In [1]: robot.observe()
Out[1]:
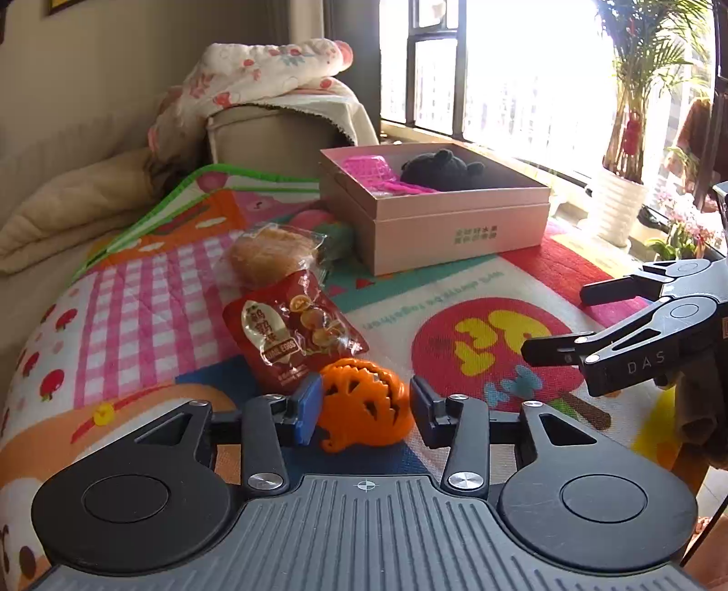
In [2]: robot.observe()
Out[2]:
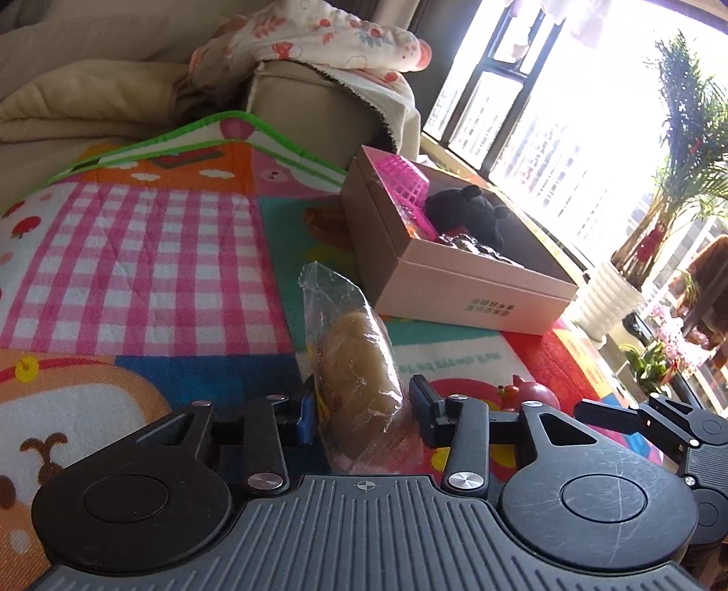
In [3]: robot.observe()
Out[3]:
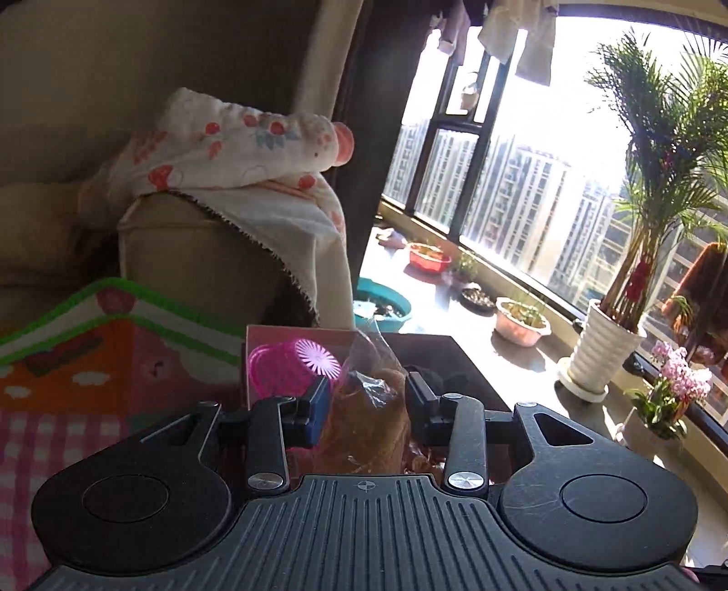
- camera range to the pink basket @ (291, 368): 22 centimetres
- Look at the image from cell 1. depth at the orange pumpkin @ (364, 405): 14 centimetres
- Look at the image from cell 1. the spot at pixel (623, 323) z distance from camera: 15 centimetres
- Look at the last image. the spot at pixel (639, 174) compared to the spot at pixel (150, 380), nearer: the spot at pixel (150, 380)
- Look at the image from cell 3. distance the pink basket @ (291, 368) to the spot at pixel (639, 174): 179 centimetres
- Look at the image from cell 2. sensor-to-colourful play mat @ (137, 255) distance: 20 centimetres
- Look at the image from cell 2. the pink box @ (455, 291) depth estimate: 25 centimetres
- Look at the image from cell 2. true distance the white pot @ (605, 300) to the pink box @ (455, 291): 152 centimetres
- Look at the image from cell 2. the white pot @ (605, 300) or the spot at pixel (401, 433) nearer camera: the spot at pixel (401, 433)
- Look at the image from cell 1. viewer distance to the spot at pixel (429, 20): 214 centimetres
